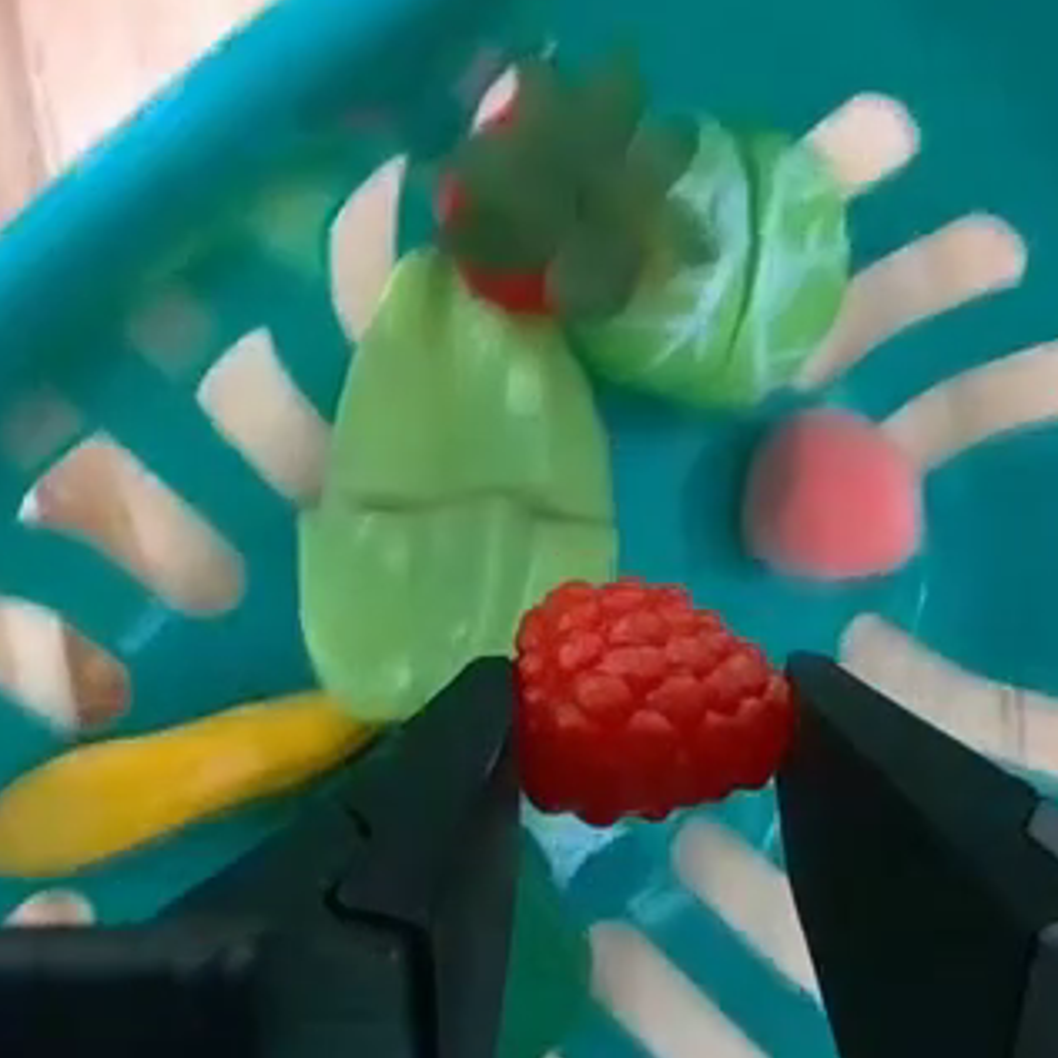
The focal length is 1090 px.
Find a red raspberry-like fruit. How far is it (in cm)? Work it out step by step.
Pixel: (647, 701)
Edges: (517, 703), (791, 703)
Size in pixels = 791 − 517 = 274 px
Physical size ≈ 2.5 cm
Distance from the camera = focal length × physical size ÷ size in pixels = 1090 × 2.5 ÷ 274 = 9.9 cm
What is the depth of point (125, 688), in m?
0.183
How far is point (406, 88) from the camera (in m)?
0.115
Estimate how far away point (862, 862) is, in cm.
8.2
